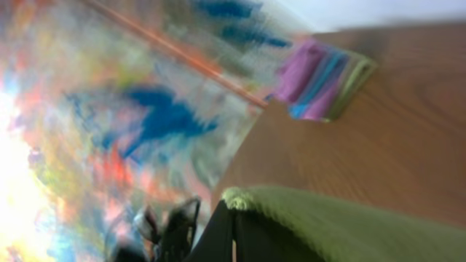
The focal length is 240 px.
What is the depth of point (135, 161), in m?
1.24
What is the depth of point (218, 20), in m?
1.10
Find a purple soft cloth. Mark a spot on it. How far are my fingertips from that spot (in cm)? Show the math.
Where the fingertips would meet: at (230, 216), depth ≈ 9.5 cm
Purple soft cloth: at (296, 70), depth ≈ 50.3 cm
Ahead = object depth − fingertip depth = 50.3 − 9.5 = 40.8 cm
Right of the fingertips ≈ 14.0 cm
Down from the fingertips ≈ -16.2 cm
Total distance = √(ahead² + right² + down²) = √(40.8² + 14.0² + (-16.2)²) = 46.1 cm
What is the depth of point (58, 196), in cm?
127.7
